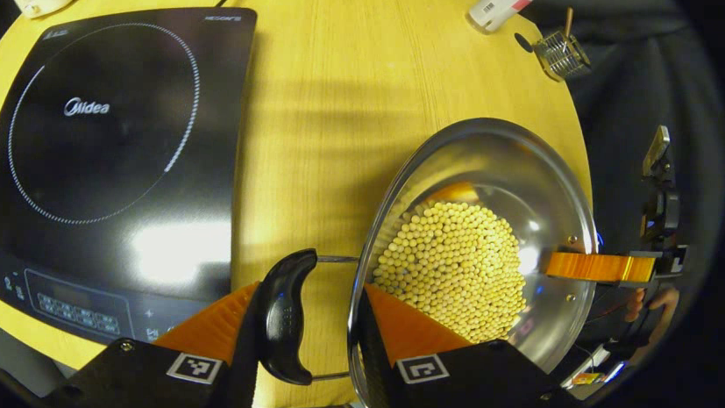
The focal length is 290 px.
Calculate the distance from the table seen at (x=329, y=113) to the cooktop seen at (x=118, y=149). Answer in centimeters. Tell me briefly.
approx 19.2 cm
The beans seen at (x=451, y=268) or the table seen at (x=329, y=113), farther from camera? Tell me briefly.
My answer is the table.
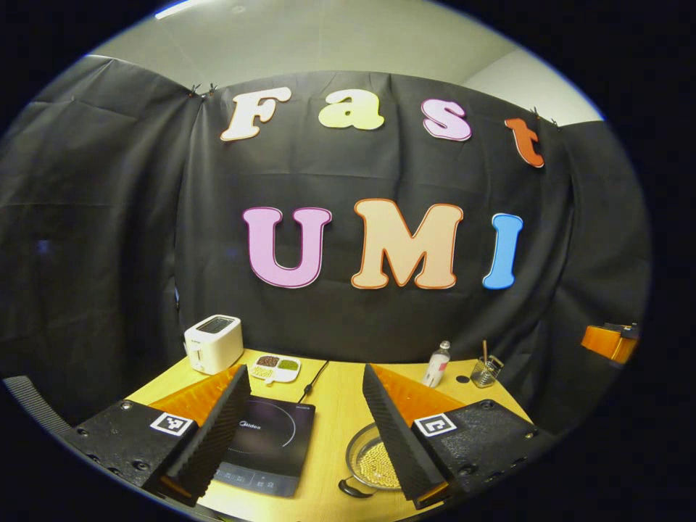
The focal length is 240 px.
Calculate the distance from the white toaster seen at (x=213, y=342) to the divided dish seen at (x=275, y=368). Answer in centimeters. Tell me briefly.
approx 23.0 cm
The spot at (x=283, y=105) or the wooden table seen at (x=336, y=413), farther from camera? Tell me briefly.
My answer is the spot at (x=283, y=105).
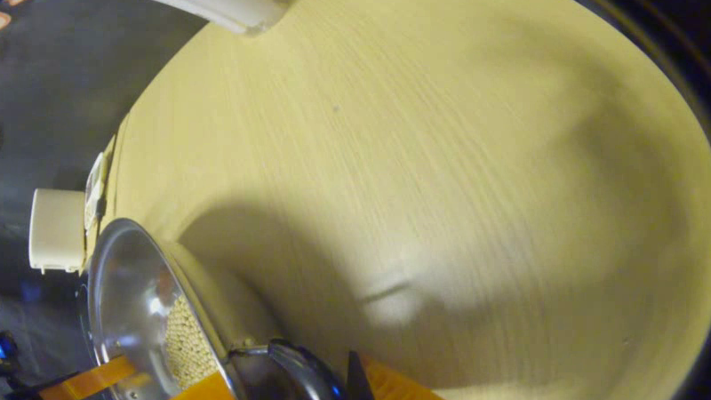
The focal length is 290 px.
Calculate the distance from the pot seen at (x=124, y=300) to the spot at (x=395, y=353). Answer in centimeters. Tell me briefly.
approx 24.7 cm
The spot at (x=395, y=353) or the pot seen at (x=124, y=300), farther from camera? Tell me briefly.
My answer is the pot seen at (x=124, y=300).
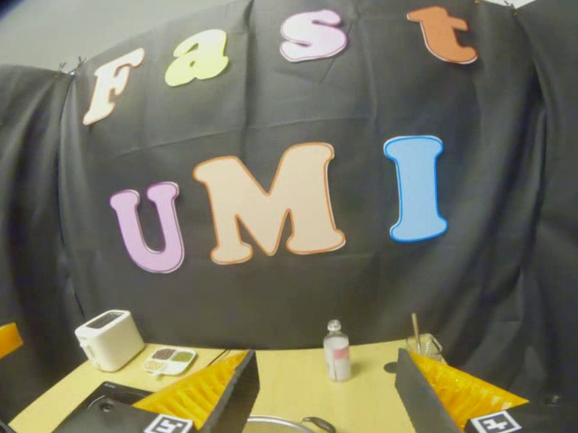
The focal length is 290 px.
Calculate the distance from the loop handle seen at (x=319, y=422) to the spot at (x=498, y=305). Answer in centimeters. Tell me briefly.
approx 69.2 cm
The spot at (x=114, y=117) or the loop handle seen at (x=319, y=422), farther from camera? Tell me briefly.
My answer is the spot at (x=114, y=117).
